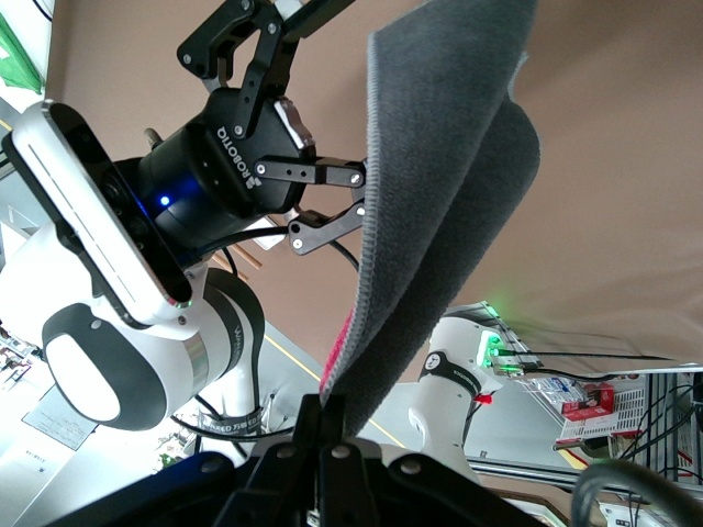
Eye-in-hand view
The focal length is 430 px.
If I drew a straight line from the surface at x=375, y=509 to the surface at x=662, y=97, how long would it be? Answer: 0.558 metres
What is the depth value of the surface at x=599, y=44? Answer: 0.456 metres
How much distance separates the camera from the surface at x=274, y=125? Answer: 0.270 metres
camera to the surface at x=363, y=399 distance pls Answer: 0.164 metres
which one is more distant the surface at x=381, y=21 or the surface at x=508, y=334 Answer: The surface at x=508, y=334
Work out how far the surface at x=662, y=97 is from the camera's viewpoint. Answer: 0.465 metres
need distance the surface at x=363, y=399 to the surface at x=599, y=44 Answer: 0.488 metres
